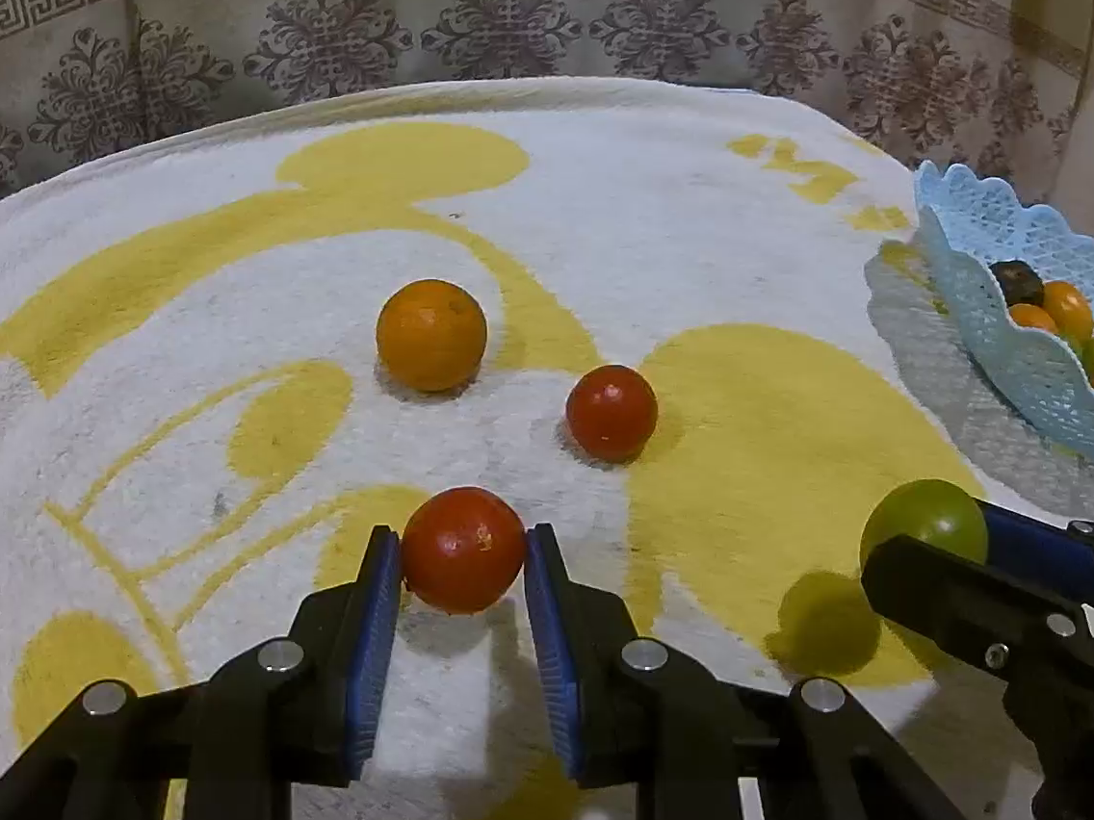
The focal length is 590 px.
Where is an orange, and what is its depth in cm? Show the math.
Position in the image: (432, 332)
Edges: (413, 388), (448, 283)
Span in the image = √((448 − 413)² + (388 − 283)²) = 111 px
True span ≈ 3.8 cm
Depth = focal length × true span / span in the image = 590 × 3.8 / 111 = 20.2 cm
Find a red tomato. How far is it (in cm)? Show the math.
Position in the image: (465, 540)
Edges: (463, 487), (463, 612)
Span in the image = 612 − 487 = 125 px
True span ≈ 2.7 cm
Depth = focal length × true span / span in the image = 590 × 2.7 / 125 = 12.7 cm
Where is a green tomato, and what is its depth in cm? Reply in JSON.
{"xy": [930, 510], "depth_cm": 10.1}
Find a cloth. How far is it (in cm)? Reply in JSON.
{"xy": [117, 422], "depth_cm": 19.9}
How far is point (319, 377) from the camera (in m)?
0.22
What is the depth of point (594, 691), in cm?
7.4
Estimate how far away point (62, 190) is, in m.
0.34
